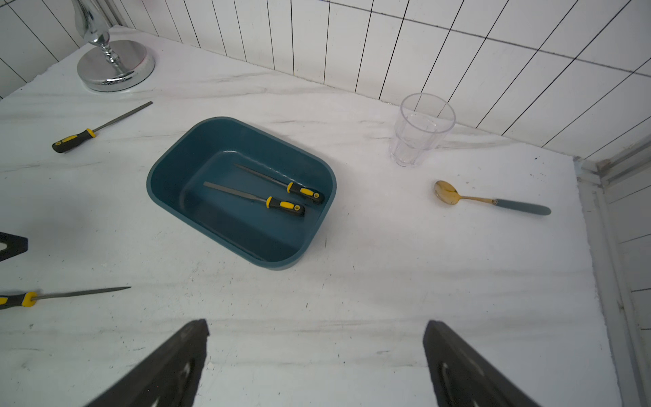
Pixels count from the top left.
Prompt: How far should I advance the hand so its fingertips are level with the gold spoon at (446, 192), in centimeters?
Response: 28.8 centimetres

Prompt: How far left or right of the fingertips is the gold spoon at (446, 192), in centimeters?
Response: Right by 21.2 centimetres

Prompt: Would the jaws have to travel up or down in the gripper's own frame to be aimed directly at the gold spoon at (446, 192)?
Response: Down

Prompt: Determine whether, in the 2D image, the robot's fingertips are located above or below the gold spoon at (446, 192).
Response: Below

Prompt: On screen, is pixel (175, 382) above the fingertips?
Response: No

